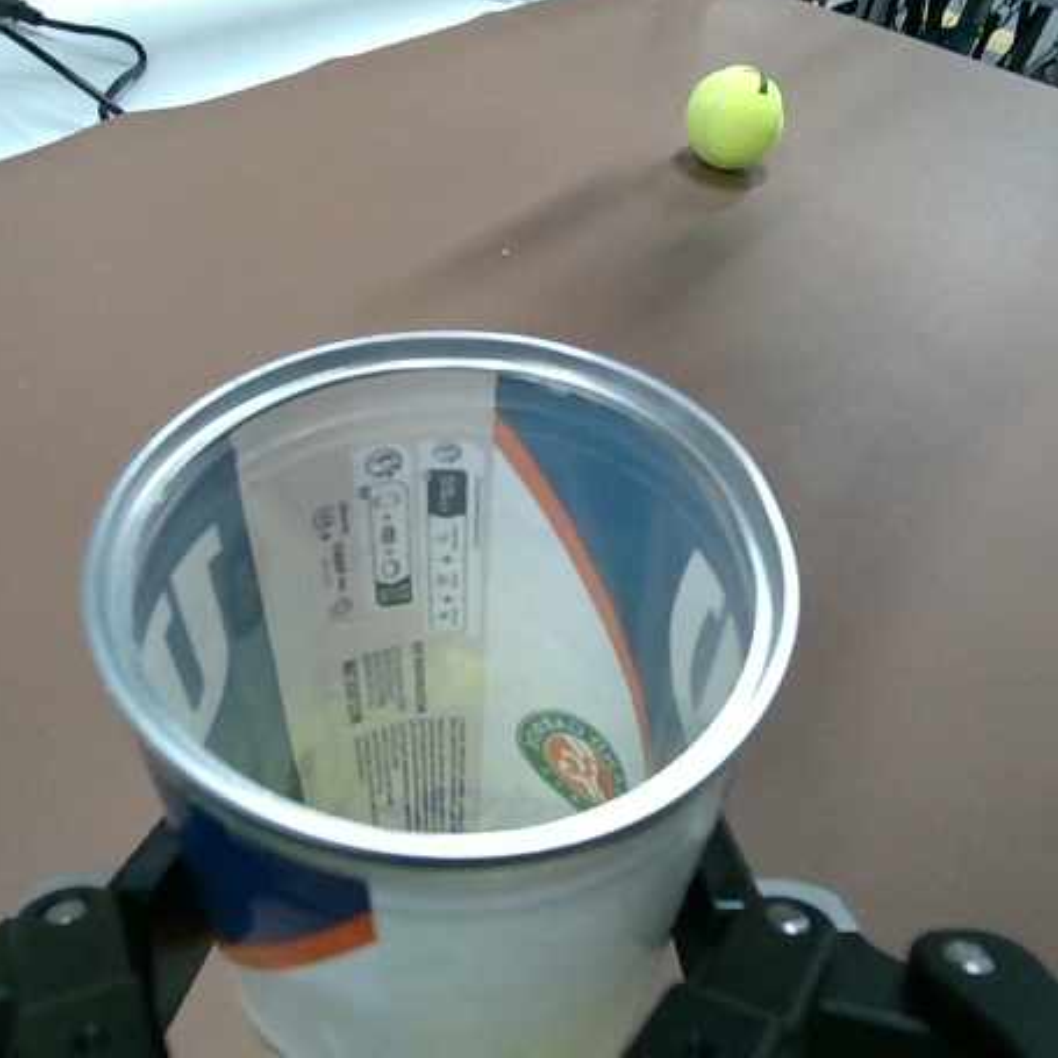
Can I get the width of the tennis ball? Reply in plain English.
Edge to edge, the tennis ball spans 2.5 inches.
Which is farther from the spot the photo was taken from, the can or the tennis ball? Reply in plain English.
Looking at the can and the tennis ball, the one further back is the tennis ball.
